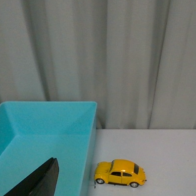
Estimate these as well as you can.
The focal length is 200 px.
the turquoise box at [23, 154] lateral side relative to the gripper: left
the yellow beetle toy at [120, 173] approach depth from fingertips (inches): 8.0
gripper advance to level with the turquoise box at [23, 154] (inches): 11.4
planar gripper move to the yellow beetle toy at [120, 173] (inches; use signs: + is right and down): (-0.1, 8.6)
